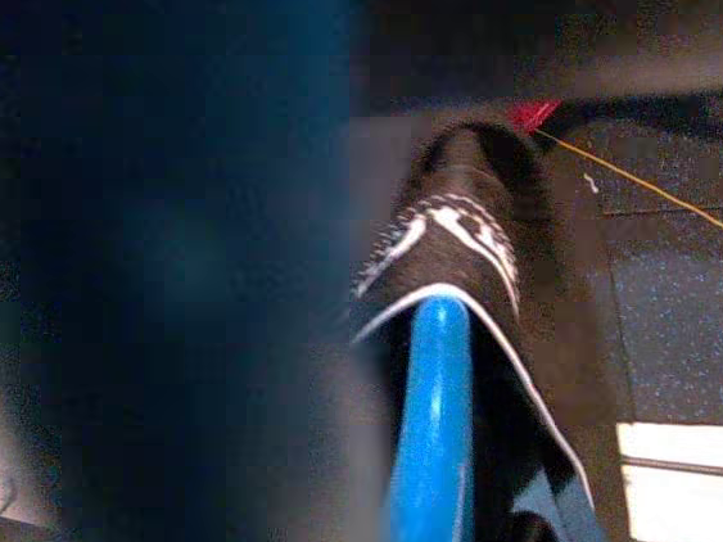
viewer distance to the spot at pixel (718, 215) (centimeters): 103
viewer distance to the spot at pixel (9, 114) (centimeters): 9
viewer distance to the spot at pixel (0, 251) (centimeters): 9
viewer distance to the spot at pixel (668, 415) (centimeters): 83
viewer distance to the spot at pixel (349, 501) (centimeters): 8
